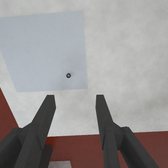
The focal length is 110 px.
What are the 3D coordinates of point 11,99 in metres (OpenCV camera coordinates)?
(-0.316, 0.068, 0.487)

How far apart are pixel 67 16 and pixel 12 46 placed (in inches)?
8.65

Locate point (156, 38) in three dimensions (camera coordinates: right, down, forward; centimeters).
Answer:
(24.1, -15.0, 36.8)

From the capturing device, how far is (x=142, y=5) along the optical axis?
0.330 m

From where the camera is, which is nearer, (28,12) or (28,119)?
(28,12)

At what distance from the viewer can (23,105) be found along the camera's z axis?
0.499 meters

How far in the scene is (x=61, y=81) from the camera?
443mm

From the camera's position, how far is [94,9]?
1.108 ft

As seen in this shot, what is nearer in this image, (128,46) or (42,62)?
(128,46)

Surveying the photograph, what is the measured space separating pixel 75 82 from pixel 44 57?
145 mm

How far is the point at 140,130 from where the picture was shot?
1.805 feet

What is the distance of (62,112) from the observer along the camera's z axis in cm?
51.1

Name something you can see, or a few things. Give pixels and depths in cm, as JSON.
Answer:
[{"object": "nut", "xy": [68, 74], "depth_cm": 41.9}]

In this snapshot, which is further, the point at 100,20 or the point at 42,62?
the point at 42,62

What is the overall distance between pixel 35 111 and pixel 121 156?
167.6 cm

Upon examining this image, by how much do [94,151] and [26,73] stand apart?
1602 millimetres

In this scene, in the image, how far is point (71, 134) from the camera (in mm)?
573

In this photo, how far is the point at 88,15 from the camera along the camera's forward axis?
345 millimetres
